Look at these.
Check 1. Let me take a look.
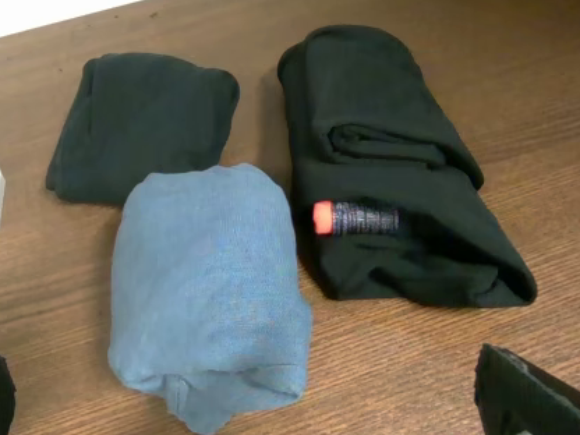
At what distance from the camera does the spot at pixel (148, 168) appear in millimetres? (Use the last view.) 283 millimetres.
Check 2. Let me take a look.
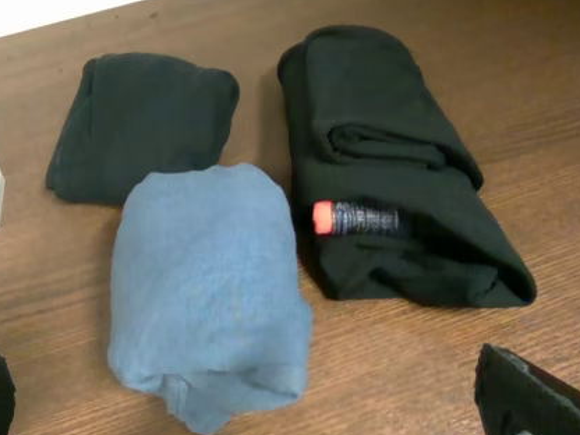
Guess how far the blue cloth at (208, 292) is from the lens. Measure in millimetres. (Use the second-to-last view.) 188 millimetres.
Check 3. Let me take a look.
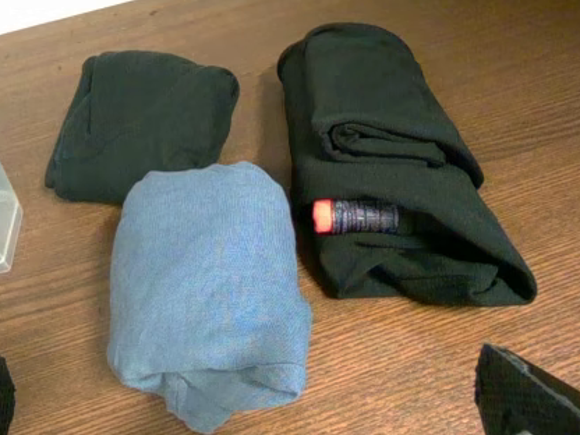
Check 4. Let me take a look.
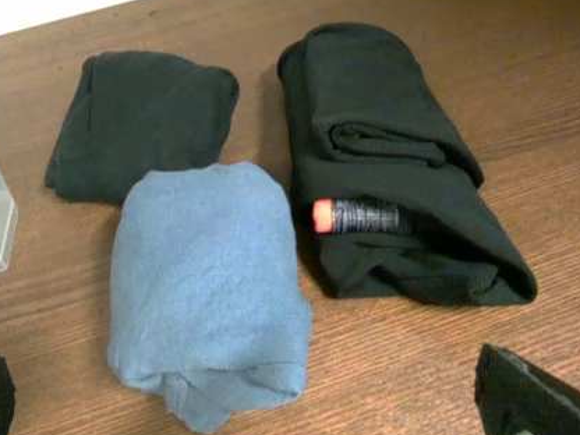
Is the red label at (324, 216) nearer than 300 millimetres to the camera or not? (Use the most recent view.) Yep.
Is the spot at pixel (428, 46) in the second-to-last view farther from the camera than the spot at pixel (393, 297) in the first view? Yep.
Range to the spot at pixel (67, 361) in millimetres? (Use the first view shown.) 230 millimetres.
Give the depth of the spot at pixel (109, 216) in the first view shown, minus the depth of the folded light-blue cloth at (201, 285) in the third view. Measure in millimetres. 111 millimetres.
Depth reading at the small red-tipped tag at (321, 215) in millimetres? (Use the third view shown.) 251 millimetres.
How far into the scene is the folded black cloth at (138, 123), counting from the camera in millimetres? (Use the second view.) 287 millimetres.
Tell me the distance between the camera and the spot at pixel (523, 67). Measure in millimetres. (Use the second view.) 416 millimetres.
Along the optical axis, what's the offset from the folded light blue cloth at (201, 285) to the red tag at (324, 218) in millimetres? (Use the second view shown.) 61 millimetres.
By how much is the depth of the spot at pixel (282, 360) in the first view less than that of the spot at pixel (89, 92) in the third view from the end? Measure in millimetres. 114 millimetres.
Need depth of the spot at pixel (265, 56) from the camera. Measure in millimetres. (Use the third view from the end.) 441 millimetres.
